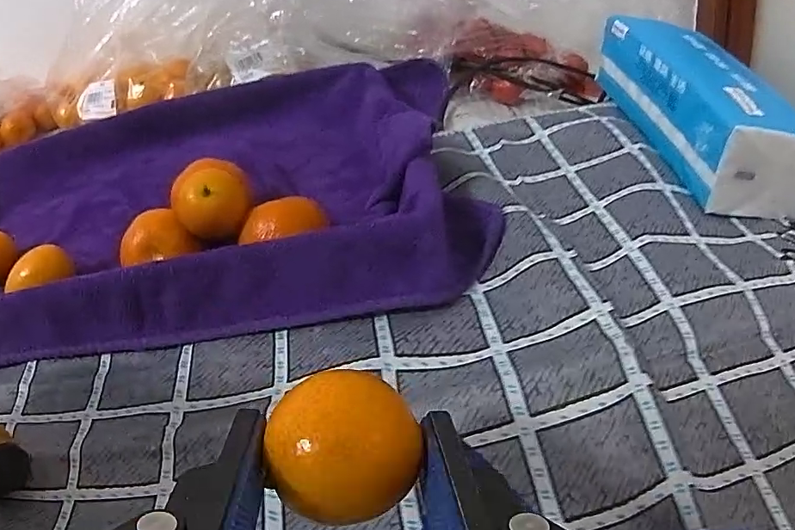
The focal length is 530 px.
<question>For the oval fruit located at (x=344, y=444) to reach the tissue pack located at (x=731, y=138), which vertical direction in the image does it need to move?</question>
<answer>up</answer>
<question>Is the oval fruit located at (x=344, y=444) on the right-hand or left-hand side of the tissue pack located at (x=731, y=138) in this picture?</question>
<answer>left</answer>
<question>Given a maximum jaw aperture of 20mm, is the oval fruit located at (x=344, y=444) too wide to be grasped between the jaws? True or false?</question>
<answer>True</answer>
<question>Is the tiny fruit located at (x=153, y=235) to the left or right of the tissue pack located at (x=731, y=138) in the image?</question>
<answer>left</answer>
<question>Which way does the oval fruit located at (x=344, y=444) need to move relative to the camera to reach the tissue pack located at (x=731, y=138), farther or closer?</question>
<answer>farther</answer>
